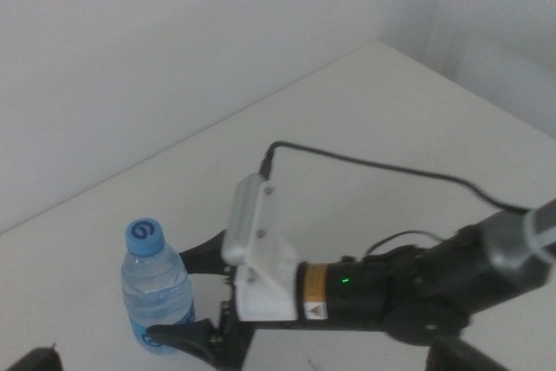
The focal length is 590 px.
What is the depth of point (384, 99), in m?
0.837
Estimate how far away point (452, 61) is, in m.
1.004
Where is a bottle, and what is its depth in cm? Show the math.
Location: (155, 290)
Edges: (123, 292), (189, 279)
Size in the image = sqrt((189 - 123)^2 + (292 - 279)^2) = 67 px
Physical size: about 6.1 cm
Depth = focal length * physical size / size in the image = 590 * 6.1 / 67 = 53.7 cm
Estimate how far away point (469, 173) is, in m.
0.732
